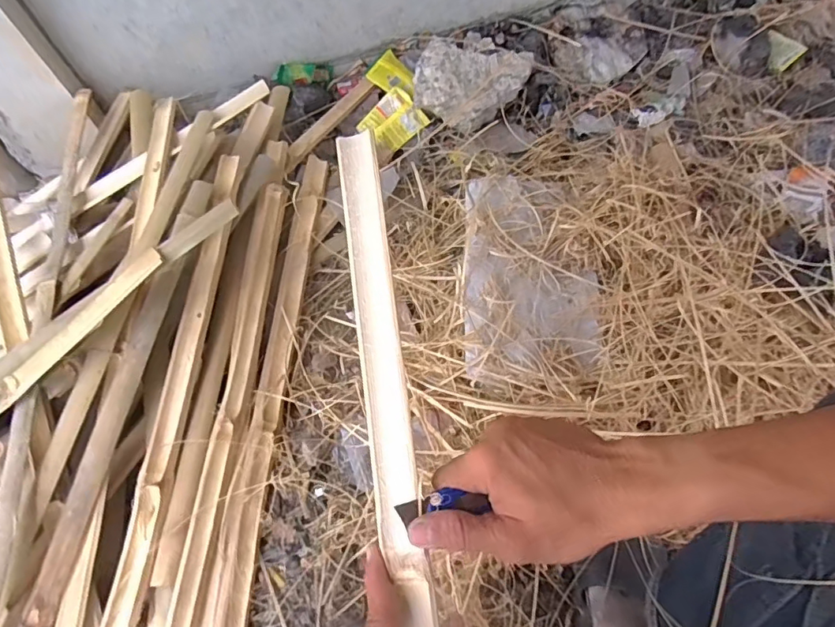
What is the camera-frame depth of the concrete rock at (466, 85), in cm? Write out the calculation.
Edges: (414, 75), (531, 74)
Real size across the line of sight ≈ 23.9 cm
Size in the image = √((531 - 414)² + (75 - 74)²) = 117 px
Focal length ≈ 500 px
Distance from the camera = focal length · real size / size in the image = 500 · 23.9 / 117 = 102.1 cm
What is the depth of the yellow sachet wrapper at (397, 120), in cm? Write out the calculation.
Edges: (413, 102), (375, 143)
Real size across the line of sight ≈ 11.4 cm
Size in the image = √((413 - 375)² + (143 - 102)²) = 56 px
Distance from the camera = focal length · real size / size in the image = 500 · 11.4 / 56 = 101.8 cm
